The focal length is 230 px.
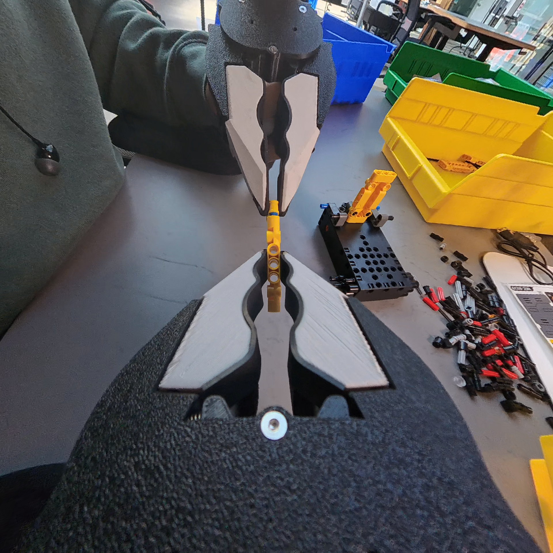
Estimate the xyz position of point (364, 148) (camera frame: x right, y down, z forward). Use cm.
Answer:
(15.7, -22.7, 41.2)

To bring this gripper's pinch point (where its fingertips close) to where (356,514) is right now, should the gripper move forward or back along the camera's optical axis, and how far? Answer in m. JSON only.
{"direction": "back", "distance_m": 0.113}

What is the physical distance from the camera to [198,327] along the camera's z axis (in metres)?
0.082

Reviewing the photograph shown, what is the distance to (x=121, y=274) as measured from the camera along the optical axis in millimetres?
190

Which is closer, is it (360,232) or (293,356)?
(293,356)

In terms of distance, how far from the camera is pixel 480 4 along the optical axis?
3.954 m

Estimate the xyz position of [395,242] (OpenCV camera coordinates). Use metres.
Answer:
(0.144, -0.041, 0.280)

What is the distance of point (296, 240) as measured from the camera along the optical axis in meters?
0.251

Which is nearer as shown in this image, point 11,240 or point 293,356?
point 293,356

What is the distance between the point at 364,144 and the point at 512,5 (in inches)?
252.38

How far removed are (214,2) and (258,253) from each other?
464.4cm

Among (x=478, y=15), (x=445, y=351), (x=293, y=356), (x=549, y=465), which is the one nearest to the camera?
(x=293, y=356)

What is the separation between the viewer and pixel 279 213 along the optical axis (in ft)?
0.512

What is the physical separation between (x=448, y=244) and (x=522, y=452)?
0.217 meters

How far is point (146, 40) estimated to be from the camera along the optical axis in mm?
242

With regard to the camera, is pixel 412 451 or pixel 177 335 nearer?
pixel 412 451

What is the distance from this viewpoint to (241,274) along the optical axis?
11.0 cm

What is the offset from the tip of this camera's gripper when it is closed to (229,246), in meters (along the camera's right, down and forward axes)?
(-0.046, -0.016, 0.076)

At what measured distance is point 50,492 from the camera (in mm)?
106

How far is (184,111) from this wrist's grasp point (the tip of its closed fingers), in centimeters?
24.1

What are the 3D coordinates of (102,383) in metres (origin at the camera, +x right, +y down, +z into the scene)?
(-0.110, 0.068, 0.147)

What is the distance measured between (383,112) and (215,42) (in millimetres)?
523

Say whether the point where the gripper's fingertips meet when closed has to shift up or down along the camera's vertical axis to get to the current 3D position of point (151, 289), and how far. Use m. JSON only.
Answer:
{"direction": "down", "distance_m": 0.025}

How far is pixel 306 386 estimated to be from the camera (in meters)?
0.072

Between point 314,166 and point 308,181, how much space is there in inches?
1.68

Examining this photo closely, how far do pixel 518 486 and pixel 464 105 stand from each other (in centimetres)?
49.3

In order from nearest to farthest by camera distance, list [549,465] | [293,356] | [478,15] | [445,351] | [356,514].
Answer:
[356,514] → [293,356] → [549,465] → [445,351] → [478,15]
